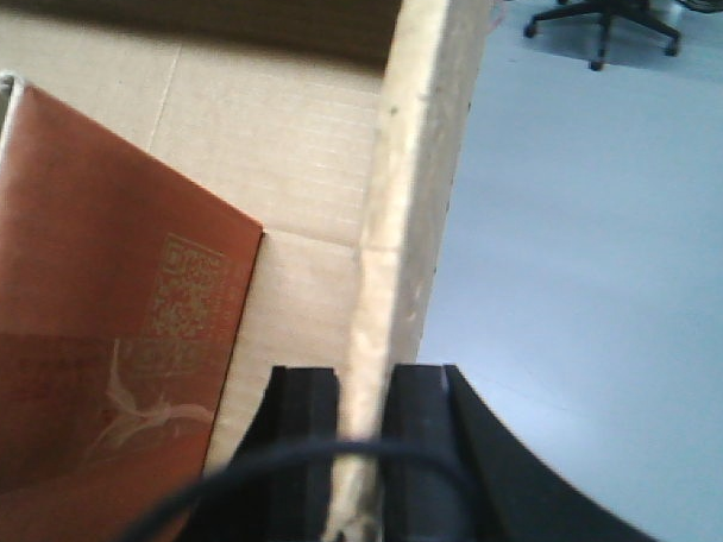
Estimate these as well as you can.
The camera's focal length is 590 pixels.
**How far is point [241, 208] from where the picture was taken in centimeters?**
29 centimeters

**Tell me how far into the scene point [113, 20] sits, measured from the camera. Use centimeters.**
32 centimeters

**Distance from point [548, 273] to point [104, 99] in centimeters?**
92 centimeters

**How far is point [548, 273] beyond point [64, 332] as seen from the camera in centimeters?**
91 centimeters

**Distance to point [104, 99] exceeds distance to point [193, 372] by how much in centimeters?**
5 centimeters

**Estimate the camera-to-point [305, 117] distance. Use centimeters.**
29 centimeters

